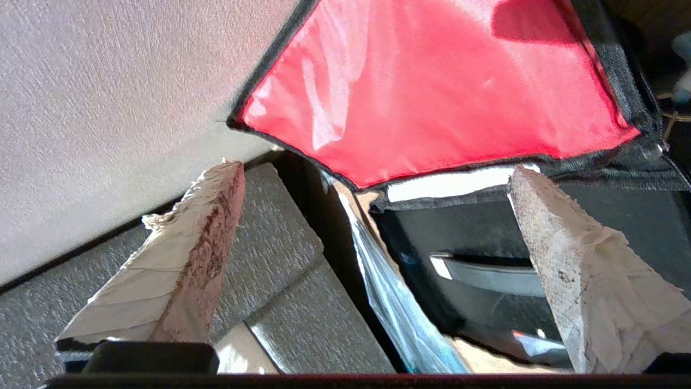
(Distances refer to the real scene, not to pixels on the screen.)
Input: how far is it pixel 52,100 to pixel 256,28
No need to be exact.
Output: about 12 cm
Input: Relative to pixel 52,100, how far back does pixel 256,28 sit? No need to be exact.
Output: about 5 cm
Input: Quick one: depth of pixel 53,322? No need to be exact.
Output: about 53 cm
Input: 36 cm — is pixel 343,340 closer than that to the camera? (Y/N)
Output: N
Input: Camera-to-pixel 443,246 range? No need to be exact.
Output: about 34 cm
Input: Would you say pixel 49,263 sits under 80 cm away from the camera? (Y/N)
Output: Y
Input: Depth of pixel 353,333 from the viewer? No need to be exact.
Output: about 78 cm
